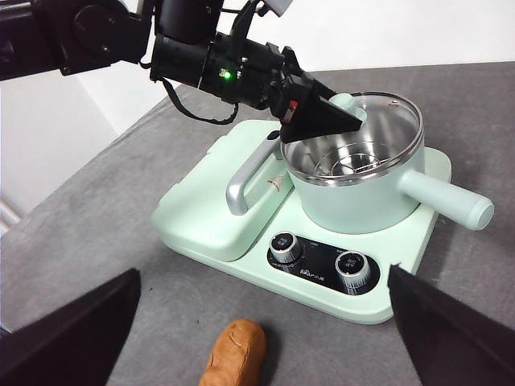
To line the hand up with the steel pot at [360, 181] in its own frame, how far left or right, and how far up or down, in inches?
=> 3.8 to the right, 1.9 down
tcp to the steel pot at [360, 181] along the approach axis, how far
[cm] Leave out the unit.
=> 23.7
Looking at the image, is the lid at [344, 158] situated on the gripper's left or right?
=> right
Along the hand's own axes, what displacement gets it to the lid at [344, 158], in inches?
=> 3.9 to the right, 2.0 down, 12.8 forward
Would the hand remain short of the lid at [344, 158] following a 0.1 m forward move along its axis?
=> Yes.
